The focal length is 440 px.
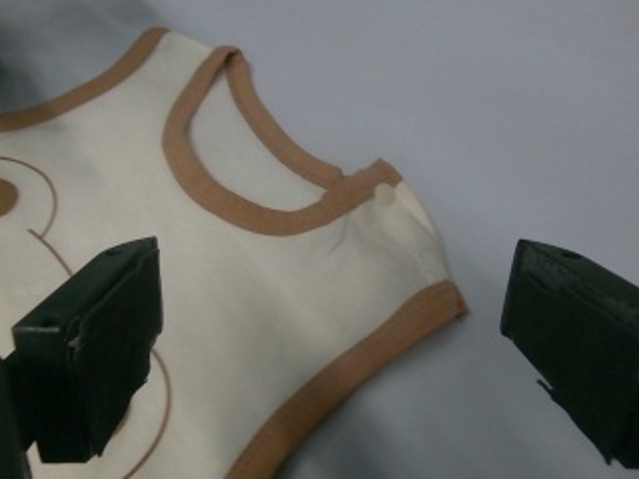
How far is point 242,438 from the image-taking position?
133mm

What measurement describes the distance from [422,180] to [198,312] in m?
0.104

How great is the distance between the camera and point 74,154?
198 millimetres

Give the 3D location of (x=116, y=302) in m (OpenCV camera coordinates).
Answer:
(-0.035, 0.011, 0.072)

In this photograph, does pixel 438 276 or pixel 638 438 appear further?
pixel 438 276

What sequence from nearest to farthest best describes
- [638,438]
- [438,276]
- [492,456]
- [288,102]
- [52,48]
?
[638,438]
[492,456]
[438,276]
[288,102]
[52,48]

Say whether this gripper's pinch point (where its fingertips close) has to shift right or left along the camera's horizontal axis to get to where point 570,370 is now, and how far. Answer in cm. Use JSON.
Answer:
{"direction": "right", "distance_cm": 4.3}

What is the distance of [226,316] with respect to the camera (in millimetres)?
154

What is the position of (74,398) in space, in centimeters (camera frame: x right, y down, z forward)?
(-3.6, 2.3, 6.1)

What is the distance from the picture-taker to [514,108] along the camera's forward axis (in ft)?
0.666

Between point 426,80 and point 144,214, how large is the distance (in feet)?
0.482

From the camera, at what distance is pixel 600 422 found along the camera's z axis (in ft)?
0.237

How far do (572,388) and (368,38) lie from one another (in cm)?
20.6

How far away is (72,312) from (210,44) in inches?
8.43

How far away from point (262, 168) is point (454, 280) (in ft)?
0.300

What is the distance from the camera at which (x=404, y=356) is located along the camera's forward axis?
0.145 metres

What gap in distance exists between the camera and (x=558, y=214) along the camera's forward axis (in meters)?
0.173

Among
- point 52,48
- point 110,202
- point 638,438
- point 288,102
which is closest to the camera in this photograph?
point 638,438

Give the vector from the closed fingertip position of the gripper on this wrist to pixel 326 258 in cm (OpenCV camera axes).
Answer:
(0.2, 0.1, 5.3)

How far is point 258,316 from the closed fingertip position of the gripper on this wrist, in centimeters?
5.1

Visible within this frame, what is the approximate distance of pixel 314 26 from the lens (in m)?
0.242

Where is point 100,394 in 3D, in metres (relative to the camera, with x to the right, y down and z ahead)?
(-0.035, 0.024, 0.066)

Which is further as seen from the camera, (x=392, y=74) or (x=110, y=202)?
(x=392, y=74)

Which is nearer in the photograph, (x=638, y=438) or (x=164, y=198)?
(x=638, y=438)

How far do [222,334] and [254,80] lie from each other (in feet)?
0.440

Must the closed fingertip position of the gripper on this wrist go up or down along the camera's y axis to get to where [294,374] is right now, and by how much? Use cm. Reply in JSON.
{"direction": "down", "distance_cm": 3.8}

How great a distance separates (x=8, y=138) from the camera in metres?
0.204
